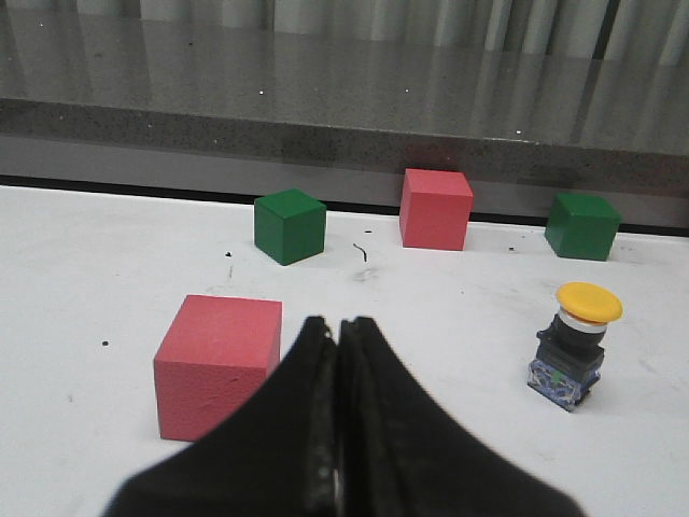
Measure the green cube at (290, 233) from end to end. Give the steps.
True span ≈ 6.9 cm
Endpoints: (290, 190), (290, 263)
Span in the image = 263 - 190 = 73 px
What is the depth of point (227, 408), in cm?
28.3
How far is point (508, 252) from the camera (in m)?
0.530
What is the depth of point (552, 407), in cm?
34.6
